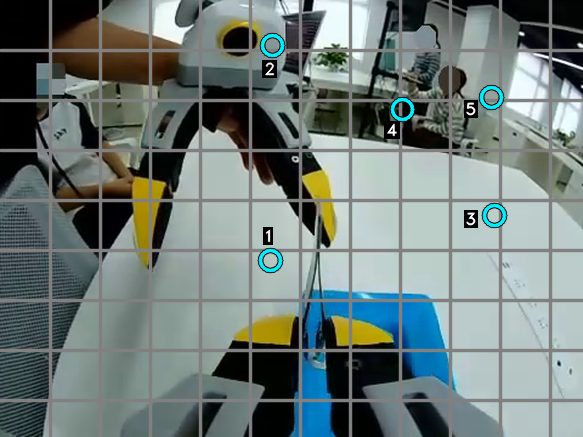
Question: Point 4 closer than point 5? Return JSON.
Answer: {"answer": true}

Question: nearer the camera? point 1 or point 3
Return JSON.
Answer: {"answer": "point 1"}

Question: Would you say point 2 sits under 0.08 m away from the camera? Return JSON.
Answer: {"answer": false}

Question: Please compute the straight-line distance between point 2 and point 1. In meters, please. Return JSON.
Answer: {"answer_m": 0.235}

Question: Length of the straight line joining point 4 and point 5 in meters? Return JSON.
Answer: {"answer_m": 2.414}

